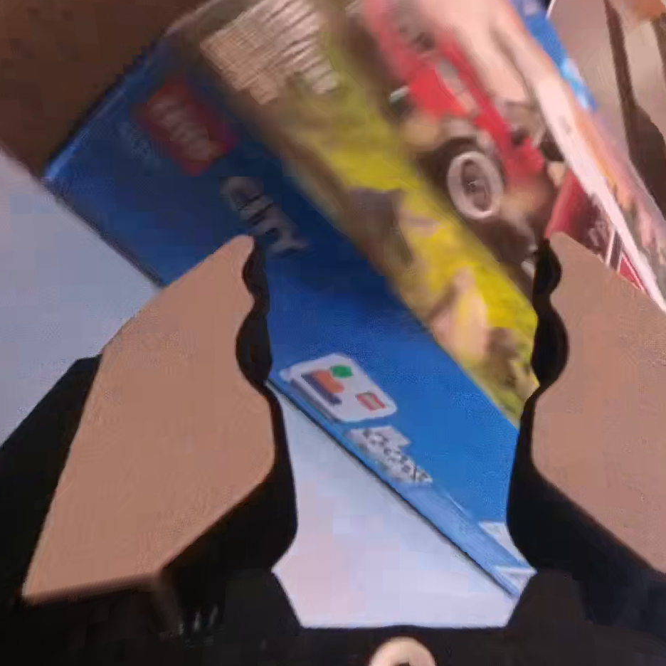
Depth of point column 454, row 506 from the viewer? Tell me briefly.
Looks like 22.0 cm.

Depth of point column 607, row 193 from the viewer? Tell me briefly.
Looks like 24.3 cm.

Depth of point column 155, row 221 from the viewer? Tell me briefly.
Looks like 16.6 cm.

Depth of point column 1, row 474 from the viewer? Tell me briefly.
Looks like 8.0 cm.

